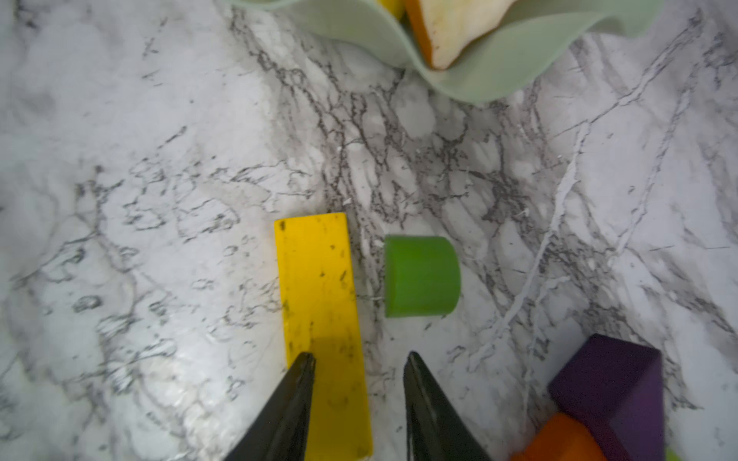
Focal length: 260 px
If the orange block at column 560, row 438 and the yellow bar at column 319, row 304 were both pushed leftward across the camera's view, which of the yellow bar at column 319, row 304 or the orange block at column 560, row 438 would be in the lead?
The yellow bar
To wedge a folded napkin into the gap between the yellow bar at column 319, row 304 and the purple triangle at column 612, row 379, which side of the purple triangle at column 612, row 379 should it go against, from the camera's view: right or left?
Left
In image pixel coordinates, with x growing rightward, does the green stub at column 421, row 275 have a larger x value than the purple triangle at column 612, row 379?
No
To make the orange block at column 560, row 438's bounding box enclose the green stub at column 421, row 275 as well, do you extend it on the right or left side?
Left
